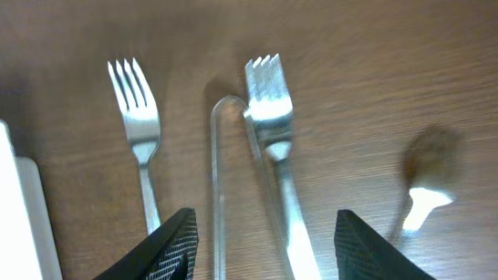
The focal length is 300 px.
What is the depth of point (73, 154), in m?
0.214
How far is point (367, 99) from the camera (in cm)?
21.1
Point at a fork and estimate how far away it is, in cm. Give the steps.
Location: (136, 102)
Edges: (130, 147), (160, 140)
Size in the image = sqrt((160 - 130)**2 + (147 - 140)**2) = 31 px
True size ~ 2.1 cm
Depth = focal length * true size / size in the image = 300 * 2.1 / 31 = 20.3 cm
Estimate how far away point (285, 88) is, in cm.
21.1
